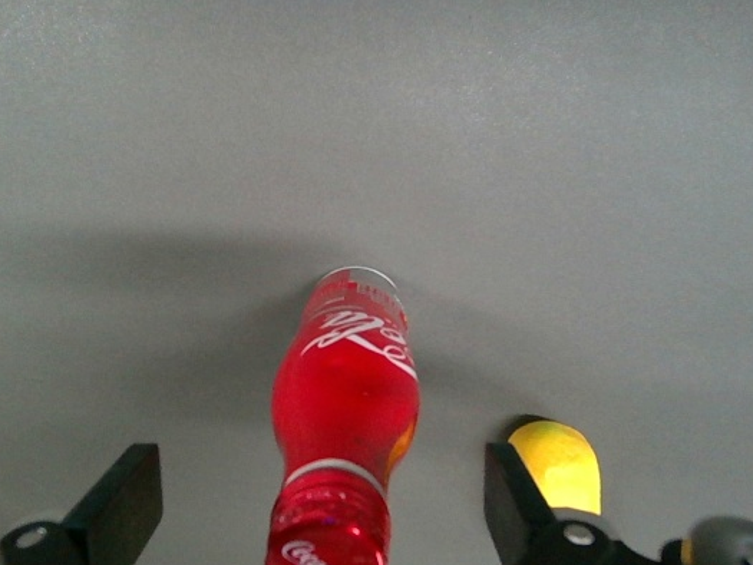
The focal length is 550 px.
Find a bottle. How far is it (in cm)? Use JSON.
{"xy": [346, 400], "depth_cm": 15.2}
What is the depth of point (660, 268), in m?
0.286
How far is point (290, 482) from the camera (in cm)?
12.8
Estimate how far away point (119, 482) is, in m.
0.117
